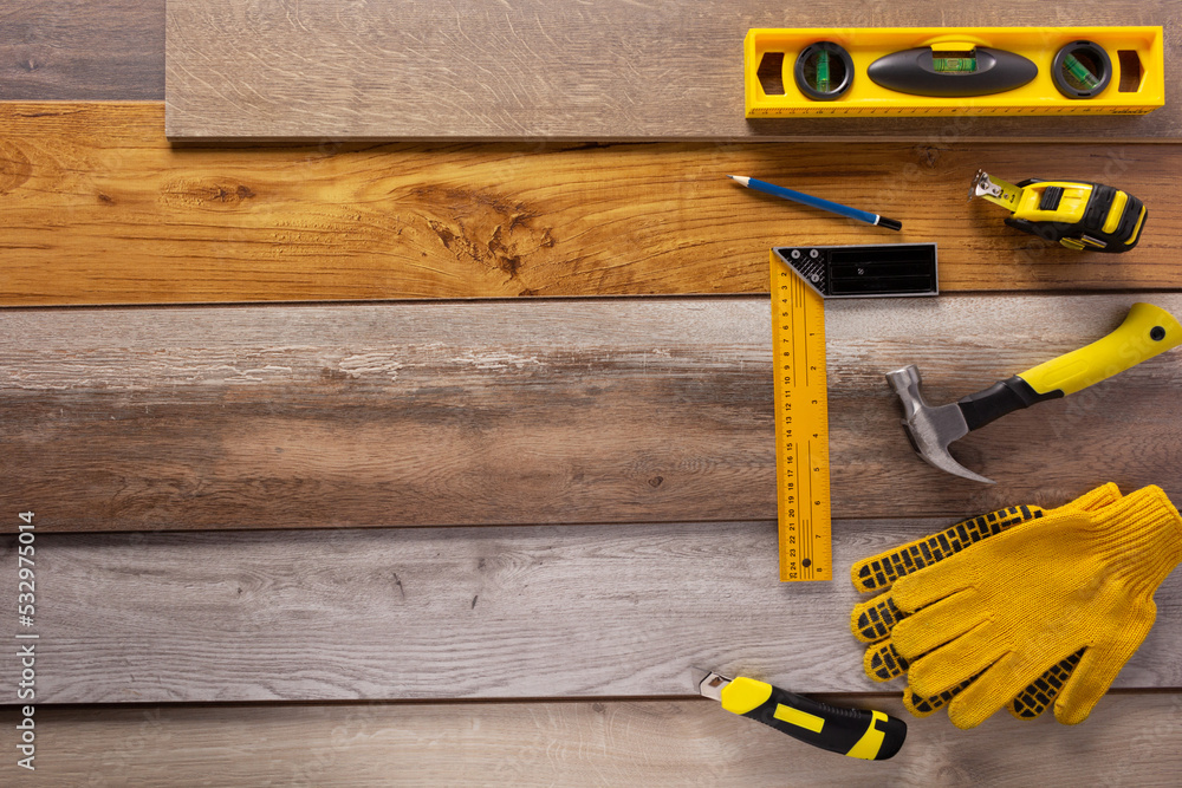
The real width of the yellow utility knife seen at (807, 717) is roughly 3.0 centimetres.
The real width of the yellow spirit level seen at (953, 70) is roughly 6.3 centimetres.
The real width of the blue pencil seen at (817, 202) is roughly 0.8 centimetres.
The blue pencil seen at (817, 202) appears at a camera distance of 59.0 centimetres.
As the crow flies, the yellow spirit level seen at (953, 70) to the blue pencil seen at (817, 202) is 13.1 centimetres.
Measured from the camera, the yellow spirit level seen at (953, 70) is 56.6 centimetres away.
